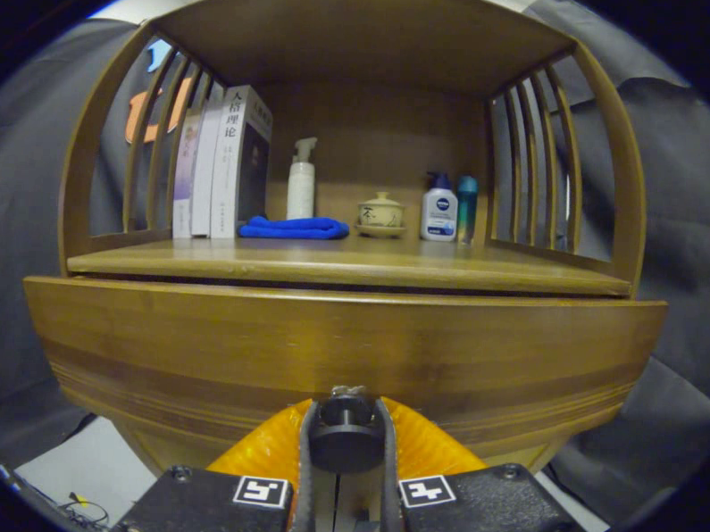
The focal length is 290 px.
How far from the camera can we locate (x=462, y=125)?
49.8 centimetres

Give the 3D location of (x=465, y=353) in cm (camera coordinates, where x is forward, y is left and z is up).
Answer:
(15.8, -6.8, -5.9)

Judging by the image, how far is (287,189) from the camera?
51.6cm

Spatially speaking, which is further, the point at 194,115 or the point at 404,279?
the point at 194,115

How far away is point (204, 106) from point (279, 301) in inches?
16.11

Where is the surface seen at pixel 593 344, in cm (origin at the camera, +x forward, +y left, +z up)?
(16.3, -19.5, -6.6)

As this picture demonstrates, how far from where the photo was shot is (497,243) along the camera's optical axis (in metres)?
0.476

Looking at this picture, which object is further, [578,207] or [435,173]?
[435,173]

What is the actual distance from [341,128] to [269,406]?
53.6 centimetres

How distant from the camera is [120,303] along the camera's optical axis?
14.6 cm

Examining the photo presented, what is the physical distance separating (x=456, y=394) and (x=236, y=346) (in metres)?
0.145

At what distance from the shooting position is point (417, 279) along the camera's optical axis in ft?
0.580

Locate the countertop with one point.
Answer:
(353, 262)

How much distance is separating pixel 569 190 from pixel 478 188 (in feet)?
0.820

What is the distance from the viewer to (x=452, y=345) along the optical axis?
0.157m

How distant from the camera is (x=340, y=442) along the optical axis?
10.1cm

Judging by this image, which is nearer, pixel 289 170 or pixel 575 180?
pixel 575 180

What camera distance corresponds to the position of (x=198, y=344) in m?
0.152
